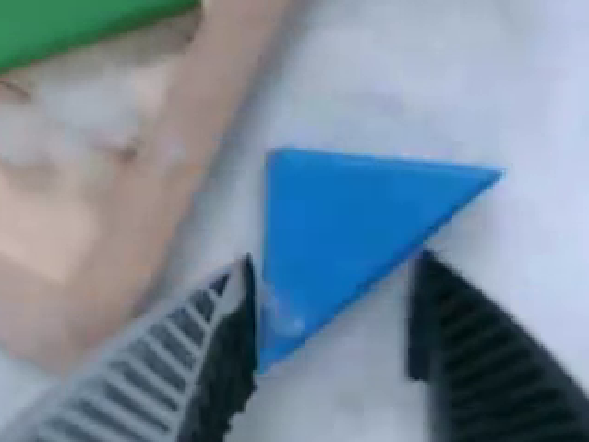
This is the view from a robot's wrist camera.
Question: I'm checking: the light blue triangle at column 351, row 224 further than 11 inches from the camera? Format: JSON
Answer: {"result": false}

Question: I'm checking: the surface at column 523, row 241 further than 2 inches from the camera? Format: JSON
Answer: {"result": true}

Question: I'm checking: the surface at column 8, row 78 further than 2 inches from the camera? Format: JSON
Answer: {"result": true}

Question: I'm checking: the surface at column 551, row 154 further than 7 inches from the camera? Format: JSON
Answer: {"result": false}

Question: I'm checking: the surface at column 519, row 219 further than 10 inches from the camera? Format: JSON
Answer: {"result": false}

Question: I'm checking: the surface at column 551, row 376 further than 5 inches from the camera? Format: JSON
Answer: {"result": false}

